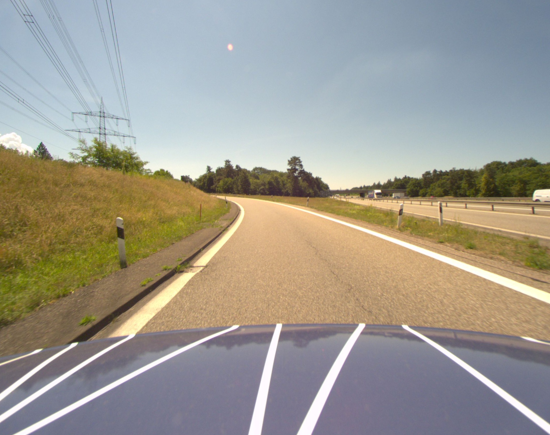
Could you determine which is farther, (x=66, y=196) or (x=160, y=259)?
(x=66, y=196)

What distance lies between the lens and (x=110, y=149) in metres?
26.5

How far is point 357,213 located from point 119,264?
16579mm

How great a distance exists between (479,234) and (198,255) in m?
9.74

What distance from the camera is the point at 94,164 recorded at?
27544 millimetres

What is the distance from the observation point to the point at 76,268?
5490 millimetres

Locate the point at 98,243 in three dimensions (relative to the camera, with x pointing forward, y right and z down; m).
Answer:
(7.63, -5.36, 0.78)

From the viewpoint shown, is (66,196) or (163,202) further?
(163,202)

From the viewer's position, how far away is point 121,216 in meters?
9.96

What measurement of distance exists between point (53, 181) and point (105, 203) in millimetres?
1966

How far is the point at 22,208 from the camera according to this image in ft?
23.7

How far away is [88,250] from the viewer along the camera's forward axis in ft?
20.8

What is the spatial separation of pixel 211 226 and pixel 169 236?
13.8 feet

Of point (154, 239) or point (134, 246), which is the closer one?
point (134, 246)

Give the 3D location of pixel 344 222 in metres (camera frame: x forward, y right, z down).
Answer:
(12.67, 3.60, 0.25)

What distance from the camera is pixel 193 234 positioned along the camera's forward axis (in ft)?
34.0

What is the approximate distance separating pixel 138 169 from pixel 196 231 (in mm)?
22112

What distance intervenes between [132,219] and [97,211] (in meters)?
1.25

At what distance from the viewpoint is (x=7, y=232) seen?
6.00 m

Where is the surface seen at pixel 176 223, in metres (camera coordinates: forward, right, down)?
(11.60, -4.62, 0.27)

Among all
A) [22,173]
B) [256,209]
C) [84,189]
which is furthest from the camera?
[256,209]

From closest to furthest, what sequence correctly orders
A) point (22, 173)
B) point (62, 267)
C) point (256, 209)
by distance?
point (62, 267), point (22, 173), point (256, 209)

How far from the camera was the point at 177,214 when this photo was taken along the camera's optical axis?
1493 cm
